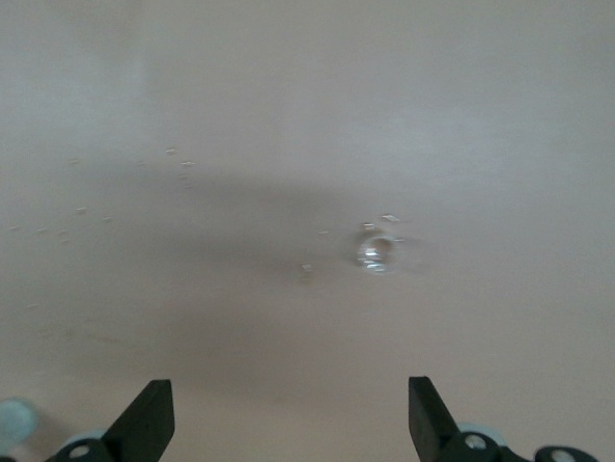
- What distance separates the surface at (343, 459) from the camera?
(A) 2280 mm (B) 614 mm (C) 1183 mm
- B
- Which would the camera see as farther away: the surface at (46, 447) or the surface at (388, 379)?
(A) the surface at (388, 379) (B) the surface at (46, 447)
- B
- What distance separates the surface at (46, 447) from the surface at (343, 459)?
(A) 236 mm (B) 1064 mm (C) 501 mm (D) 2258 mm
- C
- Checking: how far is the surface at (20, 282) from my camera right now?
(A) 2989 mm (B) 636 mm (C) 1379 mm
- B
